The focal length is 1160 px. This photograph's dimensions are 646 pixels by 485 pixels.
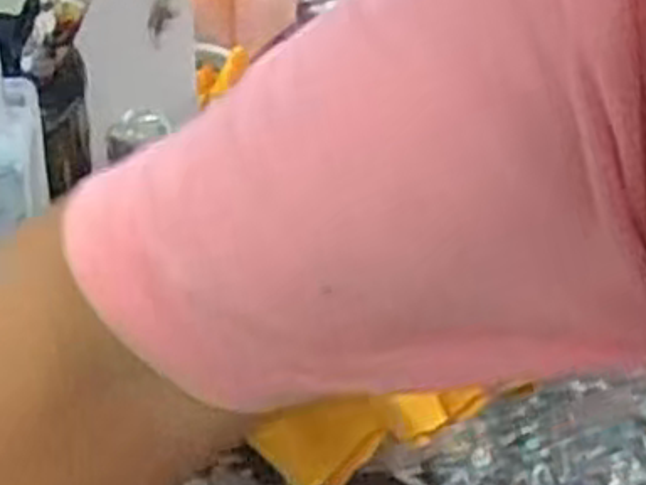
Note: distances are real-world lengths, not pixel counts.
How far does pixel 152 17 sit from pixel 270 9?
0.849 ft

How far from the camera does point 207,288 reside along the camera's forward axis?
299 millimetres

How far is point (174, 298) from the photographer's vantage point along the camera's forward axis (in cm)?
30.0

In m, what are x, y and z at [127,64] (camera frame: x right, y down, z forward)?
(-0.100, -0.090, 0.581)

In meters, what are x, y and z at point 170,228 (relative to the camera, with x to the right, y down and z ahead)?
(-0.039, -0.004, 0.298)

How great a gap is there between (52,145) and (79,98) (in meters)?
0.030

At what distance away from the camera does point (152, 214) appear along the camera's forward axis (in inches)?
11.89

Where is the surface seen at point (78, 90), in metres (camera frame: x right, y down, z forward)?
(-0.105, -0.065, 0.488)

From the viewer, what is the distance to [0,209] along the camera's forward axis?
0.390 m

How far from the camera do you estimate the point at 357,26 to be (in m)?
0.290

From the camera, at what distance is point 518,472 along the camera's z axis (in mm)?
534

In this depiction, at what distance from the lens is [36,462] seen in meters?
0.306

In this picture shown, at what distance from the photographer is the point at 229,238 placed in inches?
11.70

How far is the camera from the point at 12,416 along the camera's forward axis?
11.83 inches
